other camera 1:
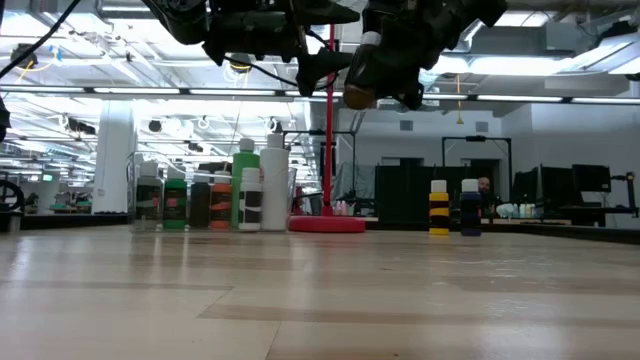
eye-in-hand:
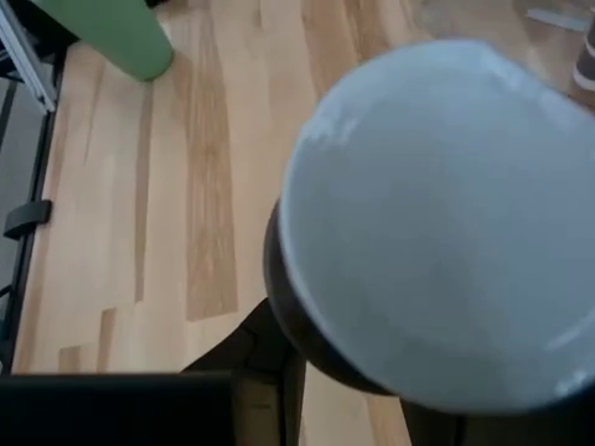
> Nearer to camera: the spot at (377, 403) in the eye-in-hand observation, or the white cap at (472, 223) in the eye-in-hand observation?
The white cap at (472, 223) in the eye-in-hand observation is closer.
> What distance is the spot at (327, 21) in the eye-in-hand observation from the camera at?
About 39.2 cm from the camera.
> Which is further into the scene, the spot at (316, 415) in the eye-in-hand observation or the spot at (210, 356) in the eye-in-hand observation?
My answer is the spot at (316, 415) in the eye-in-hand observation.
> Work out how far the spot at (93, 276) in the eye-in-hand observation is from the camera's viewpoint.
The spot at (93, 276) in the eye-in-hand observation sits about 37.7 cm away.
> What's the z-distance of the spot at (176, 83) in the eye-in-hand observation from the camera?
Maybe 44.0 cm.
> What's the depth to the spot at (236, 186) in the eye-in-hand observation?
That's 35.7 cm.
